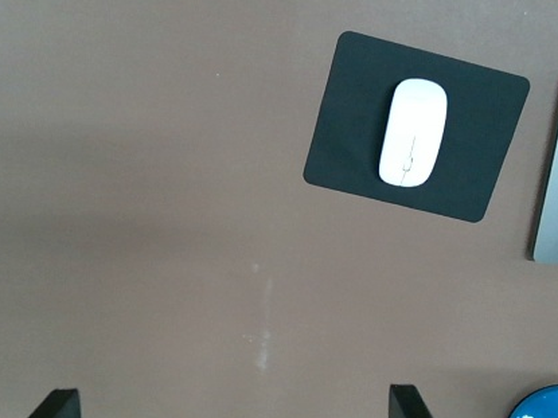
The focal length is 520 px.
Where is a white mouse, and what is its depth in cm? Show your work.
Location: (420, 102)
Edge pixels: (403, 186), (425, 79)
Size in the image = sqrt((425 - 403)^2 + (186 - 79)^2) = 109 px
True size: about 11.2 cm
Distance = focal length * true size / size in the image = 520 * 11.2 / 109 = 53.4 cm
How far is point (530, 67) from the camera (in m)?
0.537
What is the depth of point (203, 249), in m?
0.584
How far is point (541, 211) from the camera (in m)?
0.574
